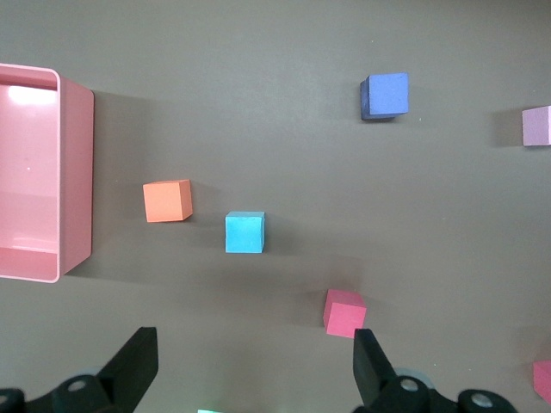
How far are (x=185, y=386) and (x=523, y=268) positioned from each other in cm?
68.1

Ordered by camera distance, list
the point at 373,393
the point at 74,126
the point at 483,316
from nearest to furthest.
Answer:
the point at 373,393
the point at 74,126
the point at 483,316

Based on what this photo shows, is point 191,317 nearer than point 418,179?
No

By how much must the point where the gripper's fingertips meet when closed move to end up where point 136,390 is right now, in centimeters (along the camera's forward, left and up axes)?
(-3.4, 4.5, -0.8)

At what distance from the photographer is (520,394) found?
0.645 m

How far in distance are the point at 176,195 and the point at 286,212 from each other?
189 mm

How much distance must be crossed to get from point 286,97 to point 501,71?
1.178 ft

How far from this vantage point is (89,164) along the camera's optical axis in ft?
1.901

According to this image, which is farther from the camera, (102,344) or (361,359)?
(102,344)

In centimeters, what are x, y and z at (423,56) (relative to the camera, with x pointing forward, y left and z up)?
(54.7, -24.0, 25.5)

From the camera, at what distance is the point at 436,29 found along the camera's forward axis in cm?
54.0

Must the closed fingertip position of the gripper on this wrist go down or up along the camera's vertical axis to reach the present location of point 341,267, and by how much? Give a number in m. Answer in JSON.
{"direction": "down", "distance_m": 0.042}

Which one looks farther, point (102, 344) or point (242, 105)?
point (102, 344)

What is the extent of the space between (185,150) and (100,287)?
0.312 metres

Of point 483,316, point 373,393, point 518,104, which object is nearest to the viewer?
point 373,393

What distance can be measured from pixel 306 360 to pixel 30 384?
55.9 centimetres

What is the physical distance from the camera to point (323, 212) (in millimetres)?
596

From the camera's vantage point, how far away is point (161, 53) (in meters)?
0.557

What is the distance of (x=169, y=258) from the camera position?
61.8cm

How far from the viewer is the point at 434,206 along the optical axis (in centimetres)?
58.8

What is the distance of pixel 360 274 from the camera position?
61.2 cm

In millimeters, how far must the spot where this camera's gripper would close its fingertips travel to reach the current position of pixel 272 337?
508

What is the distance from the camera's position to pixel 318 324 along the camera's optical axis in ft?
2.071

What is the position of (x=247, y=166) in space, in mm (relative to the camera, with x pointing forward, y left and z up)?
(585, 54, 77)

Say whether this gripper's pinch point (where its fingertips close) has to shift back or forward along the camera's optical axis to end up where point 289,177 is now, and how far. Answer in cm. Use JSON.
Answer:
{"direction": "forward", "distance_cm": 42.2}

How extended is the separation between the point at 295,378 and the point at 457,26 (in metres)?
0.690

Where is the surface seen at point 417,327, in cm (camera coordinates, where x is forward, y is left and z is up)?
(62.7, -26.4, -22.2)
